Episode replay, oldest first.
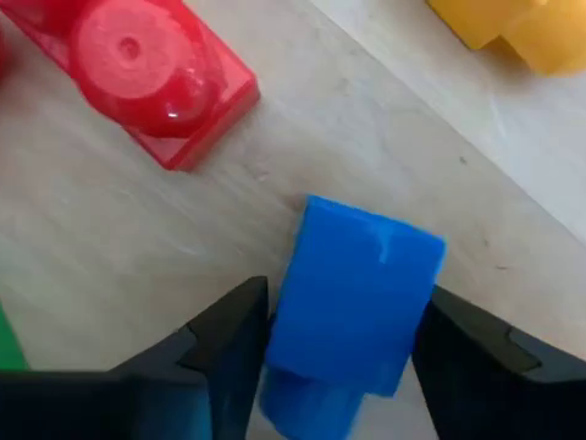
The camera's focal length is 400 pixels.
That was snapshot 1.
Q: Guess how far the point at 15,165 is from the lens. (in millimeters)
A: roughly 111 mm
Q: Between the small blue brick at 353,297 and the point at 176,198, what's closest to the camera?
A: the small blue brick at 353,297
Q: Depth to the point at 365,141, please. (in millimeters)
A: roughly 111 mm
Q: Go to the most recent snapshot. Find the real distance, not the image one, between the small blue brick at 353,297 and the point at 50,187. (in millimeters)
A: roughly 90 mm
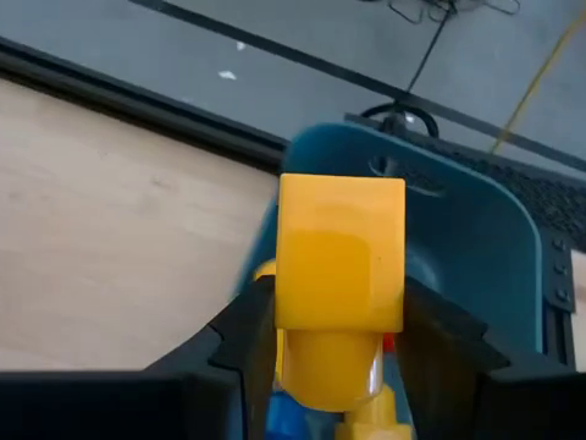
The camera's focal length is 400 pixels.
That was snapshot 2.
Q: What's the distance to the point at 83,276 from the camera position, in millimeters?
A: roughly 227 mm
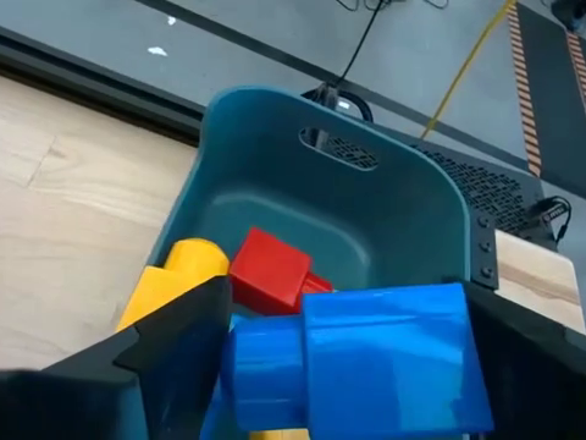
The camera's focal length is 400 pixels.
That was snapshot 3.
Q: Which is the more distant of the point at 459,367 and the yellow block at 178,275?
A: the yellow block at 178,275
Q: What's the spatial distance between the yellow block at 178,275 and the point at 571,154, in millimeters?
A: roughly 2392 mm
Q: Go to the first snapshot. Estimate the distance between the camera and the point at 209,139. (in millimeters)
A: roughly 98 mm
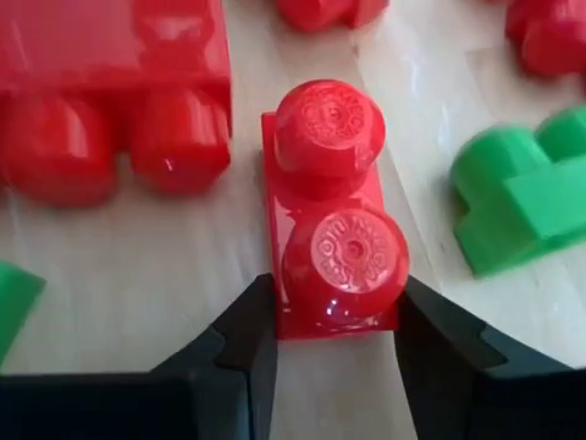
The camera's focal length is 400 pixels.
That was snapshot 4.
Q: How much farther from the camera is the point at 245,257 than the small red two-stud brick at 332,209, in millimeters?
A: roughly 35 mm
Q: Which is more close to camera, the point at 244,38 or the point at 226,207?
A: the point at 226,207
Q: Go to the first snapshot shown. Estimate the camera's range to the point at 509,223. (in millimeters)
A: roughly 114 mm
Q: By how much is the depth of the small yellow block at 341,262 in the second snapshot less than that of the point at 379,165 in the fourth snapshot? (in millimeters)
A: 43 mm
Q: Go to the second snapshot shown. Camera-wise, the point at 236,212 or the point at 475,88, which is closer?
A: the point at 236,212
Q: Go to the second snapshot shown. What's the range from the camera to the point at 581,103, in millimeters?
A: roughly 1853 mm
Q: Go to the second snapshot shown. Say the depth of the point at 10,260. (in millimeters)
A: roughly 222 mm
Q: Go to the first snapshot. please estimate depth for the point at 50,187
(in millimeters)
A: roughly 112 mm
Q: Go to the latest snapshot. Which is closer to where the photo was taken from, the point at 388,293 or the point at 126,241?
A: the point at 388,293
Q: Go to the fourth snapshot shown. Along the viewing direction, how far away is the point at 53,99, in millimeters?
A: roughly 97 mm
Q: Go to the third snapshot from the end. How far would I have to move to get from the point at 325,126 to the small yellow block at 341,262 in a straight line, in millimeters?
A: roughly 132 mm
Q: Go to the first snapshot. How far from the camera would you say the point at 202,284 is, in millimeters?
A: roughly 115 mm
